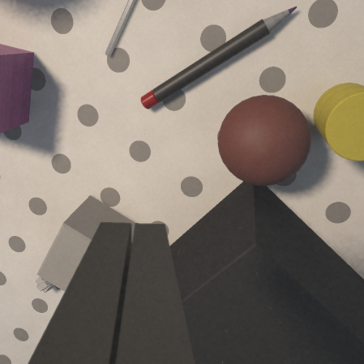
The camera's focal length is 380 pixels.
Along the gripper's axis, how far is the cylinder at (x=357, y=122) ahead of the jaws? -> 10.1 centimeters ahead.
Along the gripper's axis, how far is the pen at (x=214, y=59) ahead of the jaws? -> 14.5 centimeters ahead.
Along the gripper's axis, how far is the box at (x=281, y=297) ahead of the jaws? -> 4.8 centimeters ahead.
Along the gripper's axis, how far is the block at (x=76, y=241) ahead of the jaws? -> 10.8 centimeters ahead.
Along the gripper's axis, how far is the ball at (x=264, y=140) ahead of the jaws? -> 9.8 centimeters ahead.
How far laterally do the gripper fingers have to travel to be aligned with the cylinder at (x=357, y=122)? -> Probably 9.6 centimeters right.
